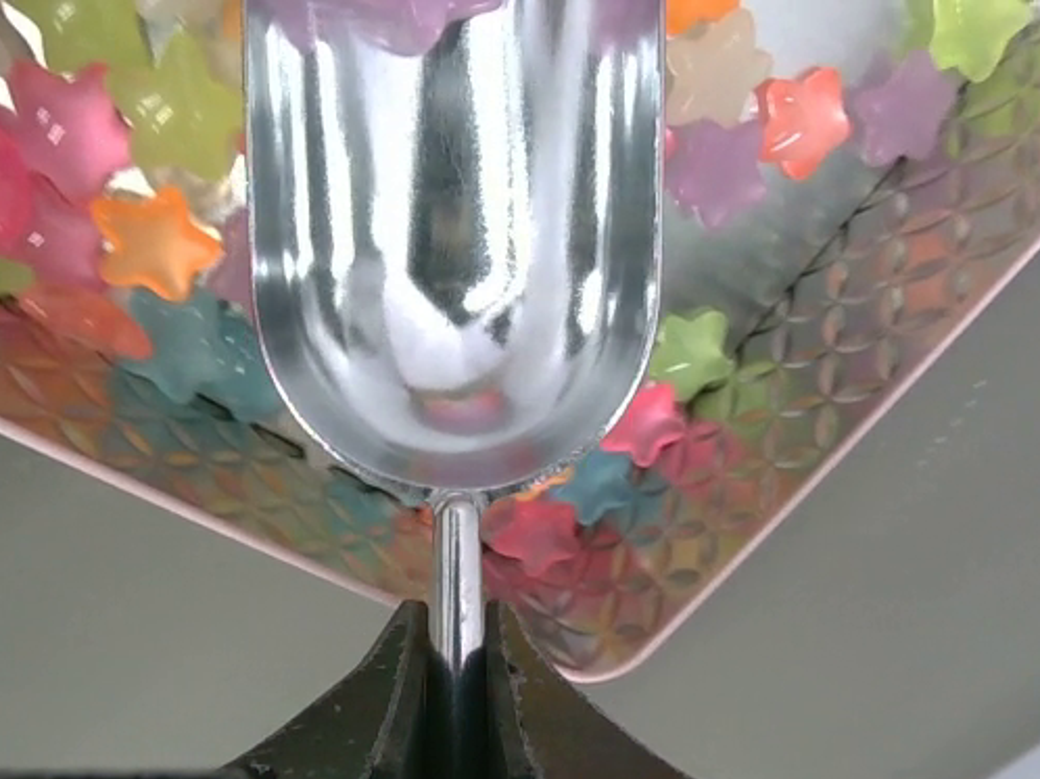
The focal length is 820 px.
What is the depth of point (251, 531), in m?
0.154
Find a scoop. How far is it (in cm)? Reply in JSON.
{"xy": [456, 197], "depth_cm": 10.7}
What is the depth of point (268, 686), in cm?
21.4
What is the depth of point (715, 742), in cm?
28.5
